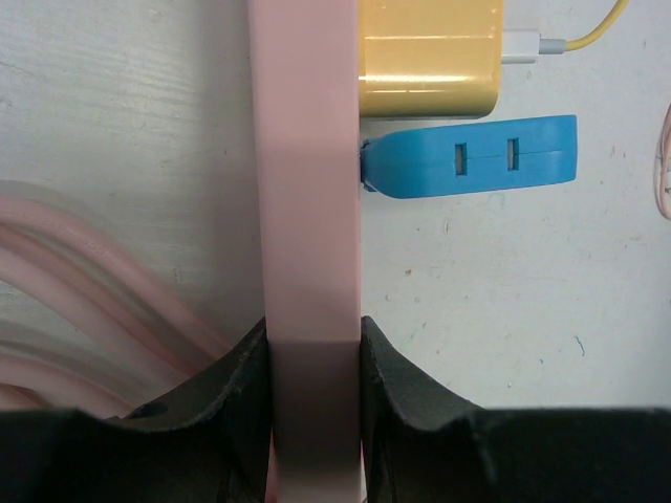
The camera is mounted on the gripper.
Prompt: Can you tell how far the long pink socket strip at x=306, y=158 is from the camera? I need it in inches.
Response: It's about 4.1 inches away.

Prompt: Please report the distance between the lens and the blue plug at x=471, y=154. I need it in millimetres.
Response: About 95 millimetres.

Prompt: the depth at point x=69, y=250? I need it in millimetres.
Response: Depth: 120 millimetres.

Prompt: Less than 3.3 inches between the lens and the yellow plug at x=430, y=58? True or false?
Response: False

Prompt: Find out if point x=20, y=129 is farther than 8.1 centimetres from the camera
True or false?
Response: True

